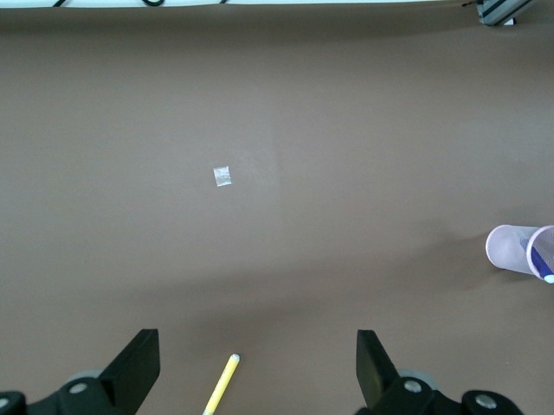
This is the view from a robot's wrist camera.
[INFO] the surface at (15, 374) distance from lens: 51.2 centimeters
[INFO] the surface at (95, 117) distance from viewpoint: 52.5 centimeters
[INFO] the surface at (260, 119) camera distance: 55.9 centimeters
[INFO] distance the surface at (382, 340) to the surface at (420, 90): 45.0 centimeters
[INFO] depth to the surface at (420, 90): 59.6 centimeters
